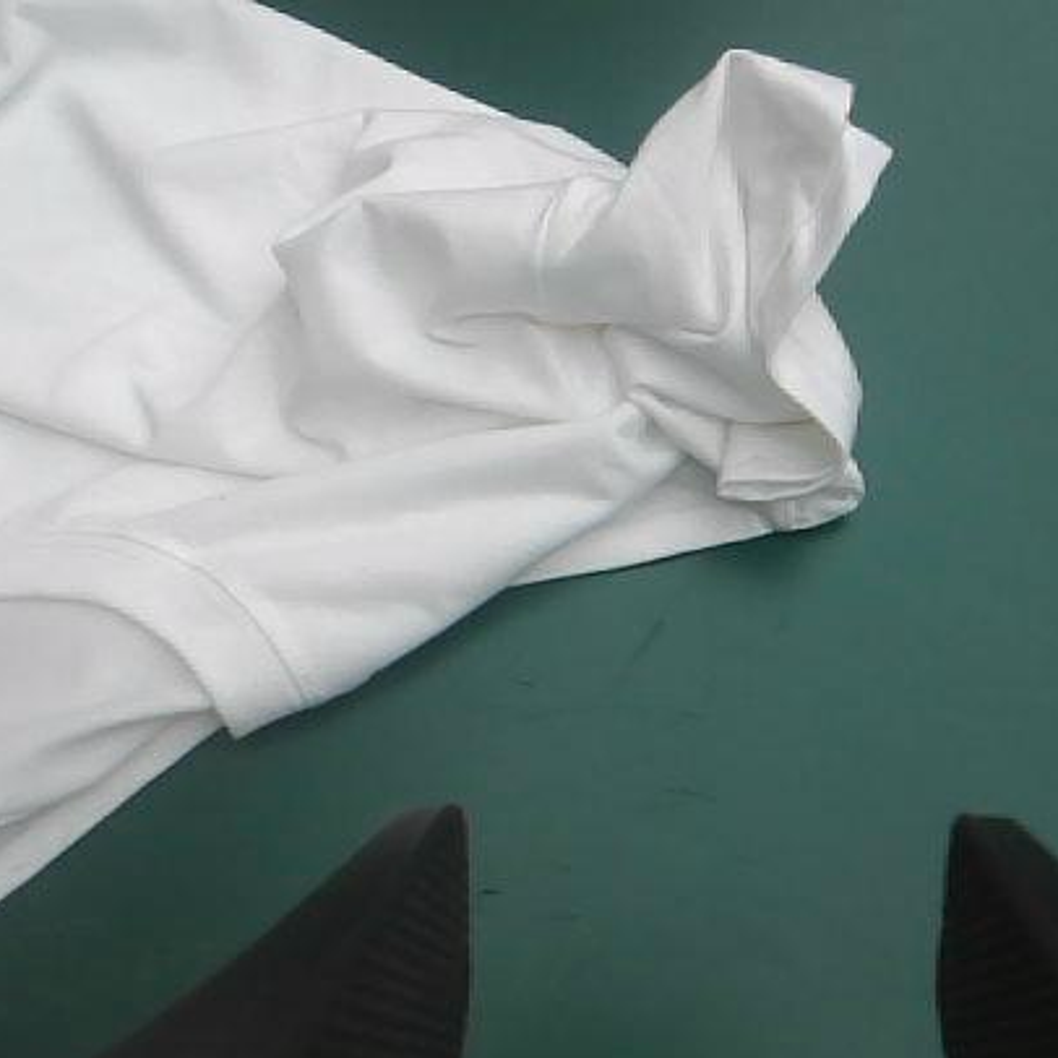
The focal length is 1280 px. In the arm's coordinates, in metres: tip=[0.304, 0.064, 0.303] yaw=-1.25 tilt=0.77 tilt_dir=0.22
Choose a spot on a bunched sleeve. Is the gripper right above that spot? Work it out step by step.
Bunched sleeve: pixel (738, 261)
Spot straight below the gripper: (603, 1032)
Gap right in the image ≈ 0.023 m
Gap up in the image ≈ 0.187 m
Image right, in the arm's axes = (cos(yaw), sin(yaw)) = (cos(-1.25), sin(-1.25)) = (0.315, -0.949)
Image up, in the arm's axes = (-sin(yaw), cos(yaw)) = (0.949, 0.315)
Move = gap right · image right + gap up · image up = 0.023 · (0.315, -0.949) + 0.187 · (0.949, 0.315) = (0.185, 0.037) m
Target = tip + move = (0.304, 0.064) + (0.185, 0.037) = (0.489, 0.101) m
Distance to move = √(0.185² + 0.037²) = 0.189 m
Lined up (within 0.02 m)? 0.189 ≥ 0.02, so no
